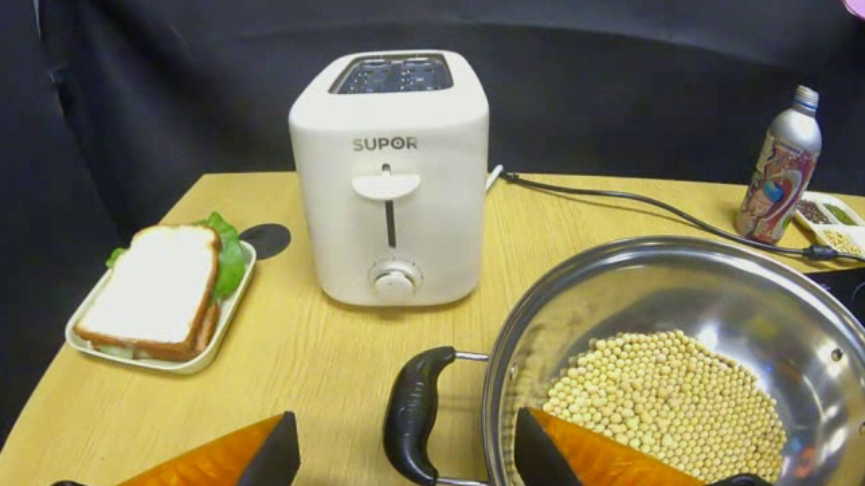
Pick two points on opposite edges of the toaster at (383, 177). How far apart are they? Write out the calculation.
True span ≈ 10.6 cm
Edges: (300, 177), (485, 177)
Span in the image = 485 - 300 = 185 px
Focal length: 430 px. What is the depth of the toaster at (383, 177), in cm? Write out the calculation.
Depth = focal length * true span / span in the image = 430 * 10.6 / 185 = 24.6 cm
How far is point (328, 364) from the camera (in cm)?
26.0
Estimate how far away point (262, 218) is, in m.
0.406
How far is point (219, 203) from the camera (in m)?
0.436
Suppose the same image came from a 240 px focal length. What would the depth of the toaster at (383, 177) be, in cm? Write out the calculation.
Depth = focal length * true span / span in the image = 240 * 10.6 / 185 = 13.8 cm
